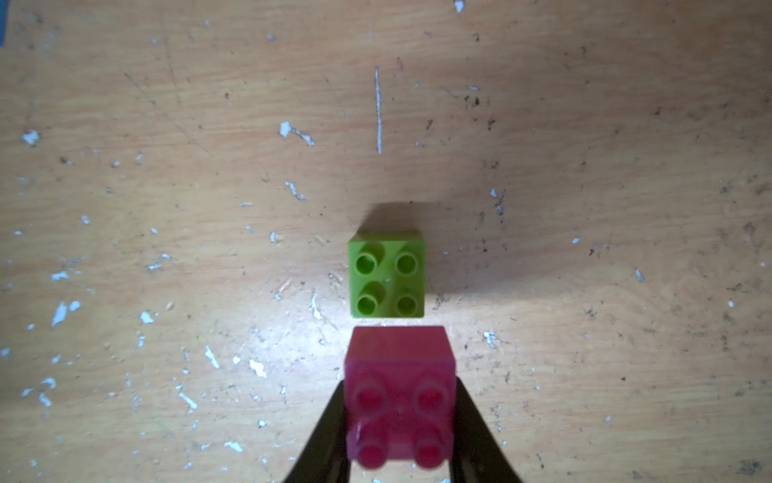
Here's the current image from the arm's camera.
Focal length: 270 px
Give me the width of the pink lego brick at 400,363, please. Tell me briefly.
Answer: Edge to edge, the pink lego brick at 400,363 spans 3.0 centimetres.
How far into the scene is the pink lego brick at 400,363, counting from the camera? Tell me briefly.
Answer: The range from the camera to the pink lego brick at 400,363 is 7.1 centimetres.
